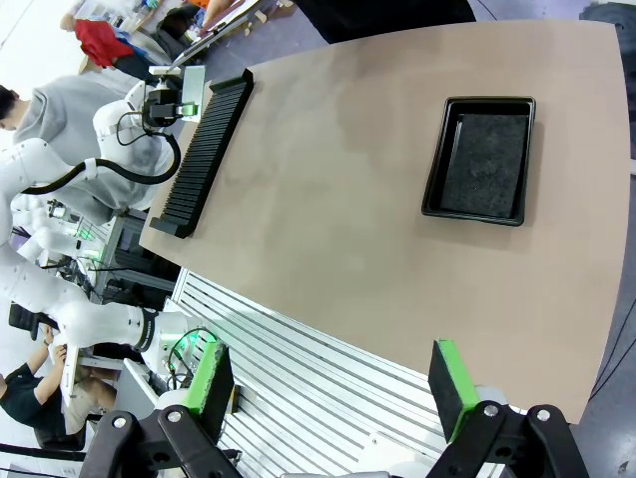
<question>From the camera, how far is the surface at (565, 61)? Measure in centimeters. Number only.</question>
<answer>40.5</answer>
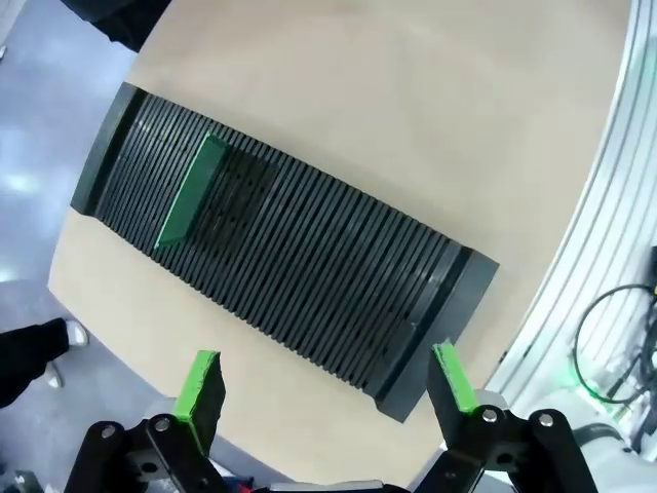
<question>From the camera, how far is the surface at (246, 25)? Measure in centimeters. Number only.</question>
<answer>40.5</answer>
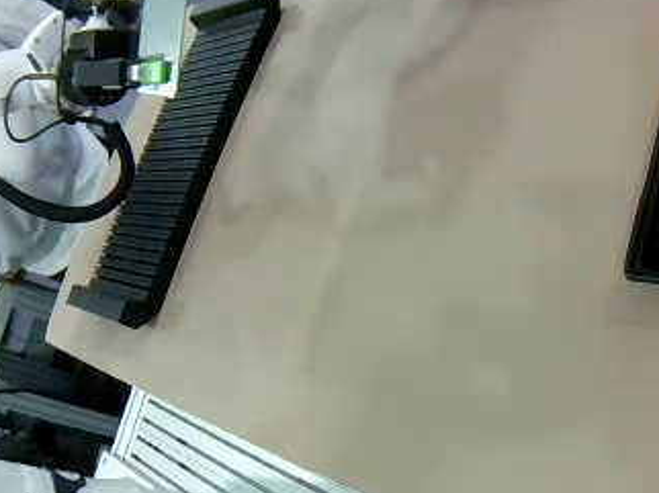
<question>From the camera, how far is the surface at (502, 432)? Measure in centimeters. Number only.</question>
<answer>50.2</answer>
